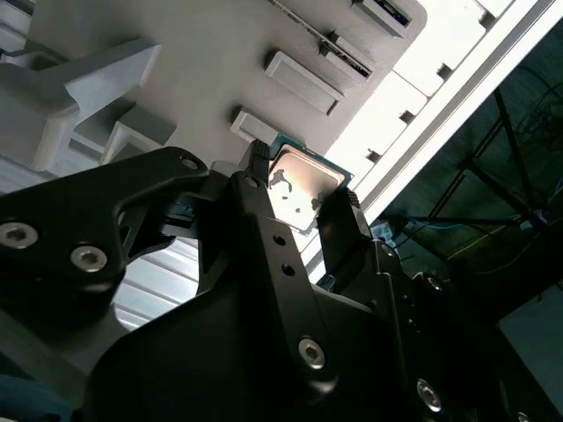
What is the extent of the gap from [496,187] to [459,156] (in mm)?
176

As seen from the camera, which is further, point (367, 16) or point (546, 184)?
point (546, 184)

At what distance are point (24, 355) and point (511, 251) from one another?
167.8 cm

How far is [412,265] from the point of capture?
141.4 centimetres

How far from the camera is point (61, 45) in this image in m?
0.232

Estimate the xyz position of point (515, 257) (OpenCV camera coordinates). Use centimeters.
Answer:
(96.6, 19.8, 142.0)

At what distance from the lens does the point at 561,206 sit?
1.302 m

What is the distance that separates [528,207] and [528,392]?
104.2 centimetres

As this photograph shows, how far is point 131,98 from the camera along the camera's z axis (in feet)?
0.824

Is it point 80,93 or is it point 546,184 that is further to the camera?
point 546,184

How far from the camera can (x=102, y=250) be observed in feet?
0.221

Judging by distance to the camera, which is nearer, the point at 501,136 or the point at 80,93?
the point at 80,93

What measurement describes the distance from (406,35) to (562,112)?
1.266 meters

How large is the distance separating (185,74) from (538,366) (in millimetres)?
1271

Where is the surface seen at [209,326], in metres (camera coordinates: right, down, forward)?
(-0.014, 0.023, 0.067)

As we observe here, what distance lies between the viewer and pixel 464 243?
136.8cm

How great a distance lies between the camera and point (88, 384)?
5.4 cm

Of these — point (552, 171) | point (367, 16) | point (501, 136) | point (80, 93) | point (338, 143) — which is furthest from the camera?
point (552, 171)

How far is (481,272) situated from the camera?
4.785ft

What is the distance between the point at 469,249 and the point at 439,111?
1.308m

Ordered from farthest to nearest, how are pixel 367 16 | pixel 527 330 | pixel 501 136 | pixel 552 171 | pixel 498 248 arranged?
pixel 498 248, pixel 552 171, pixel 501 136, pixel 527 330, pixel 367 16

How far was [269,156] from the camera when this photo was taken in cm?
14.1

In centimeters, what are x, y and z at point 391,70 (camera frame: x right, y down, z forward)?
(8.2, -10.1, 25.4)
